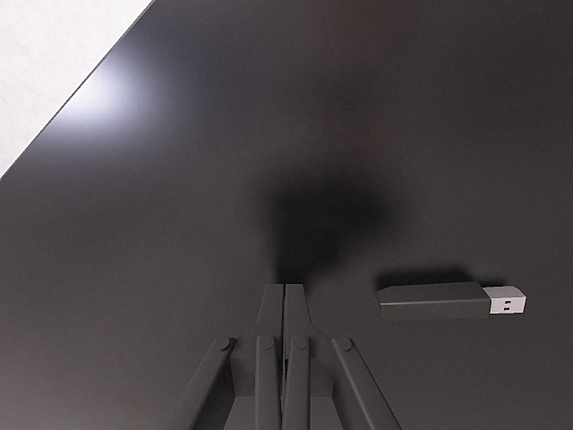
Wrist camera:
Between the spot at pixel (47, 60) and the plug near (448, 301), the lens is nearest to the plug near (448, 301).
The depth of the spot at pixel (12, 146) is 1.255 metres.
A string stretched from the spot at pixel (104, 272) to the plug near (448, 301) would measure 0.177 metres.
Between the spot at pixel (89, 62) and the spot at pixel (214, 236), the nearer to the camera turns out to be the spot at pixel (214, 236).
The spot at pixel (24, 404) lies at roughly 0.254 metres from the camera.
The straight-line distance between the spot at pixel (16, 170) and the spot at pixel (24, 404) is 0.306 metres.
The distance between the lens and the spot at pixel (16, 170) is 0.116 metres.
